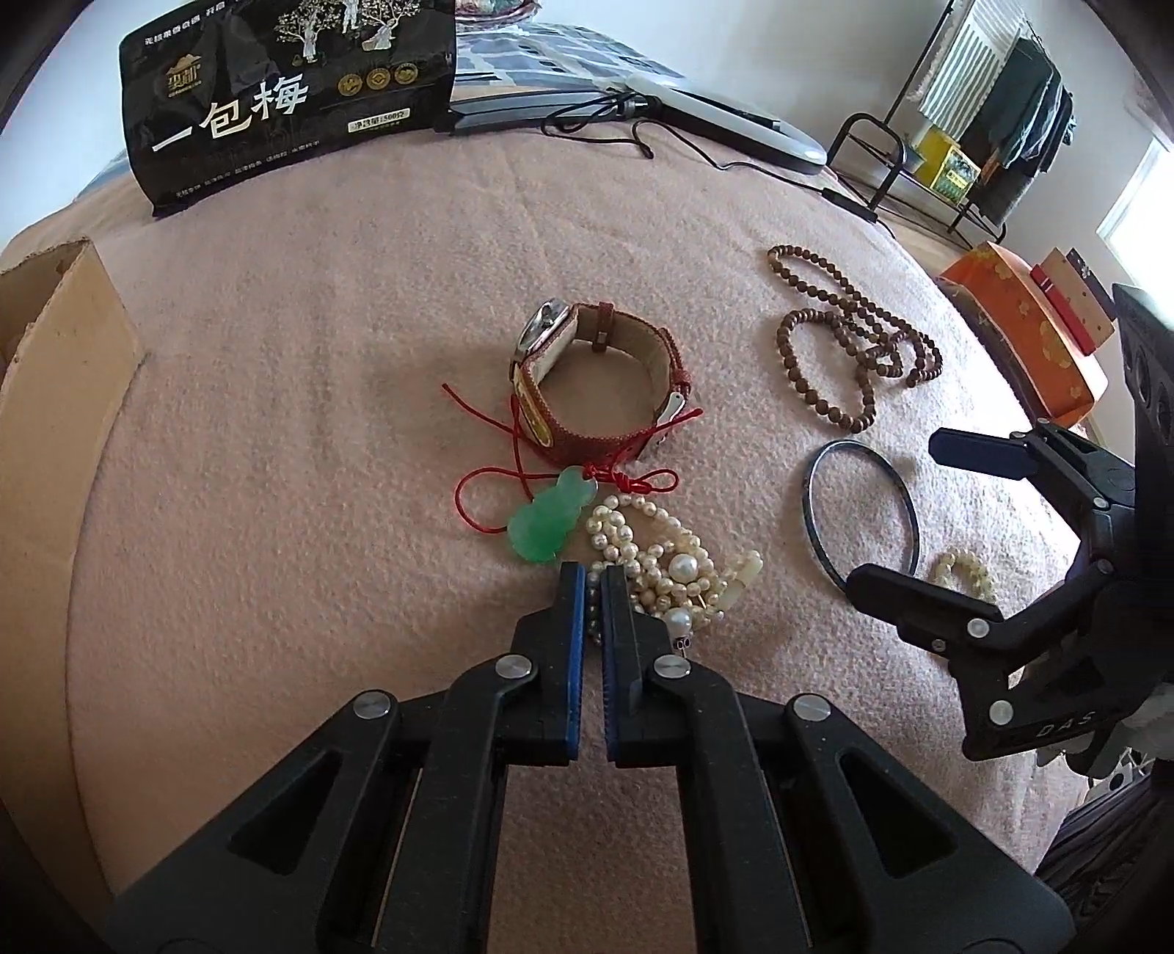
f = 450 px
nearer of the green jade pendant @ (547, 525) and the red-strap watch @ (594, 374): green jade pendant
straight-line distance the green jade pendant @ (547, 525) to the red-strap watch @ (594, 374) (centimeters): 6.2
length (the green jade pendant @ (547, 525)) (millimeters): 31
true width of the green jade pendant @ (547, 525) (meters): 0.014
